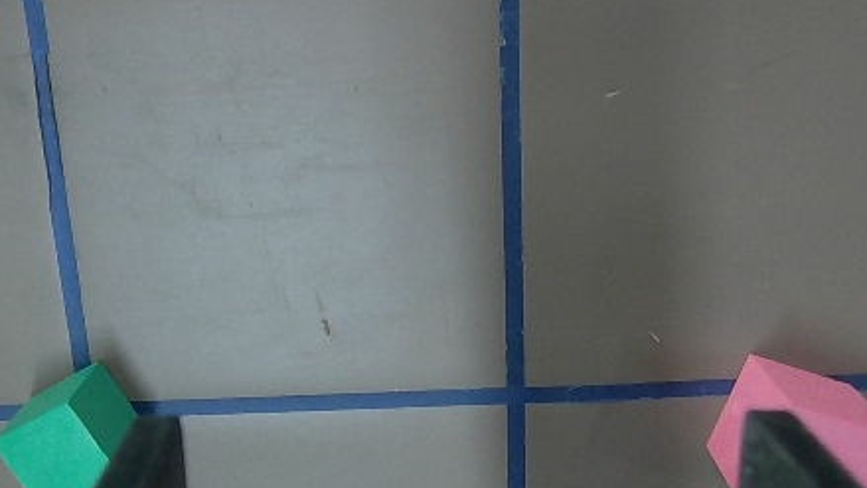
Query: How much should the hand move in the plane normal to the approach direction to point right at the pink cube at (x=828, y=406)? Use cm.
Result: Right by 20 centimetres / down by 12 centimetres.
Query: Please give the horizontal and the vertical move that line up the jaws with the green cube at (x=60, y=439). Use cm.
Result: Left by 19 centimetres / down by 14 centimetres.
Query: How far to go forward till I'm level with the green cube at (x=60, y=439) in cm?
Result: 28 centimetres.
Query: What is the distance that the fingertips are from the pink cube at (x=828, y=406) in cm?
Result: 36 centimetres.
